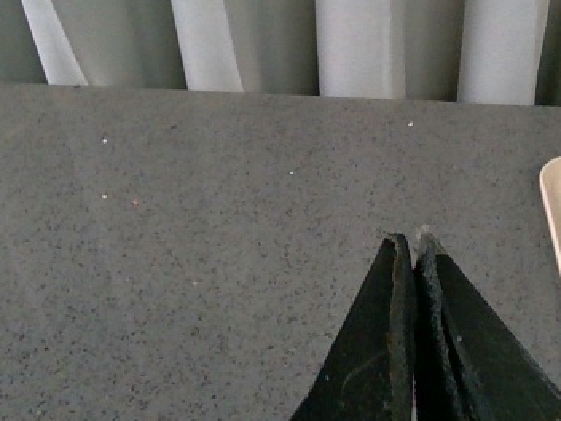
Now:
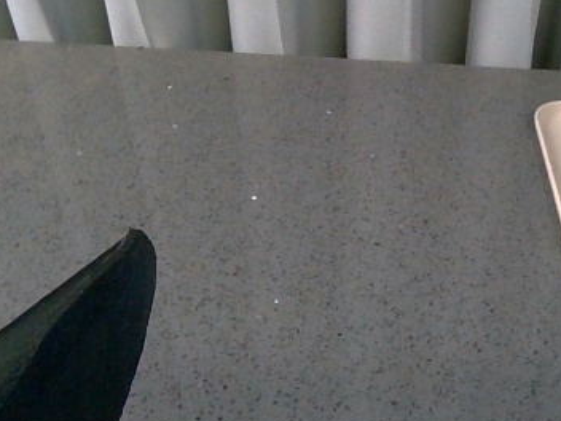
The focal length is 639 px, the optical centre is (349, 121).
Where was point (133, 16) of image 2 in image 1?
[64, 52]
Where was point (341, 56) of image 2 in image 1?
[313, 93]
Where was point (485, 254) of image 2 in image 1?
hidden
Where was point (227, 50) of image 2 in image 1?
[179, 87]
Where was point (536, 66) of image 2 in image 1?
[540, 101]
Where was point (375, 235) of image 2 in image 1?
hidden
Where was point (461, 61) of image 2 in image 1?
[452, 96]
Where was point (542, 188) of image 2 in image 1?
[551, 281]
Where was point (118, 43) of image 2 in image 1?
[52, 82]
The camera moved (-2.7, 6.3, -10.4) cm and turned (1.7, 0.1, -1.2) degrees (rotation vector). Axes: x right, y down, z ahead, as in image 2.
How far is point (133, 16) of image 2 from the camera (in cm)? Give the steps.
In image 1: (64, 52)
Lens distortion: small
With the camera's turn undone = (64, 52) rotated by (-1.7, -0.1, 1.2) degrees = (65, 65)
Shift in x = 65 - 133 = -68 px
Pixels from centre = 65 - 349 = -284 px
Depth = (focal length * move right - pixels from centre * move ahead) / shift = (639 * (-2.7) - (-284) * (-10.4)) / (-68) = (-1725.3 - 2953.6) / (-68) = -4678.9 / (-68) = 68.8 cm
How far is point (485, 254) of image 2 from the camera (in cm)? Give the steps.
In image 1: hidden, so can't triangulate
Estimated depth ≈ 43.8 cm
